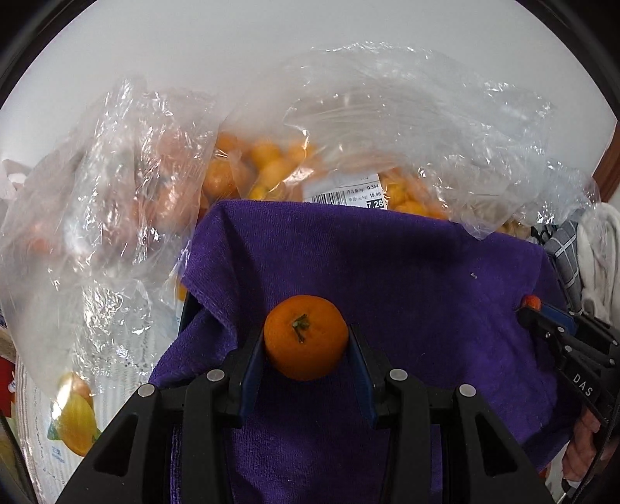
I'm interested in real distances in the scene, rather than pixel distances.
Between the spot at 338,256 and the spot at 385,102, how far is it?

About 13.1 centimetres

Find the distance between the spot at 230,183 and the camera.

About 14.5 centimetres

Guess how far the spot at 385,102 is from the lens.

About 14.8 centimetres

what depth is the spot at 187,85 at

About 14.5 centimetres

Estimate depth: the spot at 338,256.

About 15.2 centimetres

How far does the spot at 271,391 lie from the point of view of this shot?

About 11.1 centimetres

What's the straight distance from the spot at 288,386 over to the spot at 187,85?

About 24.7 centimetres

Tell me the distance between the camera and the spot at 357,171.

About 15.8 centimetres

